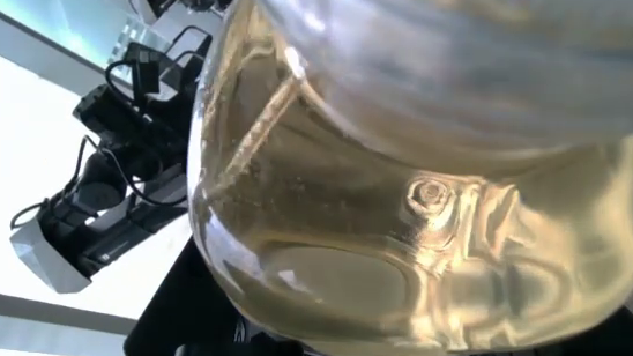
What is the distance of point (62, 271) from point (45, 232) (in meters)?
0.084

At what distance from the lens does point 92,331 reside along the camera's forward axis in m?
2.168

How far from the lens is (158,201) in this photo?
2.025ft

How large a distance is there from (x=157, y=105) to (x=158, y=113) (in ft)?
0.042

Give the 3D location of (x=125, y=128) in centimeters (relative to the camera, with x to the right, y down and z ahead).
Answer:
(-27.9, -7.2, 55.4)

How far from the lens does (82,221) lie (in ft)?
2.112

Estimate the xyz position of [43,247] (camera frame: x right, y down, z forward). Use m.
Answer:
(-0.458, 0.118, 0.635)

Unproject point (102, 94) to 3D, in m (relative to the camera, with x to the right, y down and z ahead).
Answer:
(-0.295, -0.116, 0.524)

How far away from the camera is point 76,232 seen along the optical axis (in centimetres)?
65.0

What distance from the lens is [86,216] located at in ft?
2.079

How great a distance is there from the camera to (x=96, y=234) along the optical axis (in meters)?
0.661

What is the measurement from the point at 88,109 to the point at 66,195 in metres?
0.174

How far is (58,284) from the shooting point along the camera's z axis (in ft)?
2.238

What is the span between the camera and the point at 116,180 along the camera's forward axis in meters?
0.590

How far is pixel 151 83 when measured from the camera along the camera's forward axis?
1.821 ft
